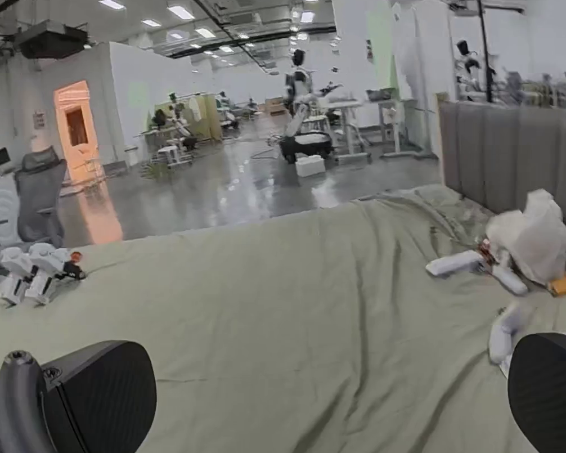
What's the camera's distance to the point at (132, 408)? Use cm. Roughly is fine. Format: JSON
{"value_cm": 8}

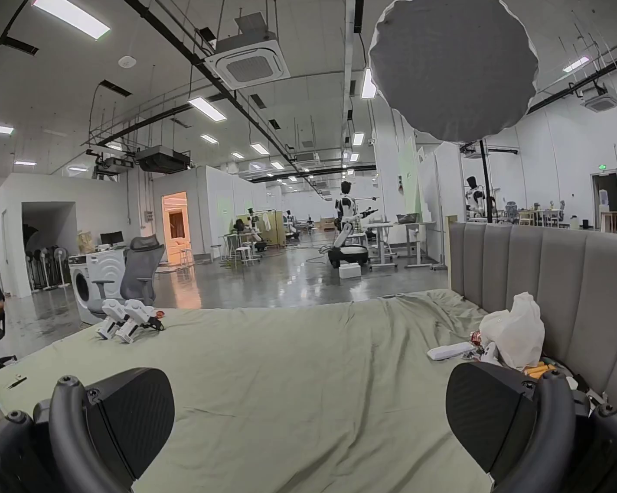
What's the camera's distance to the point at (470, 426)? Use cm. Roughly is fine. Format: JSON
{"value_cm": 6}

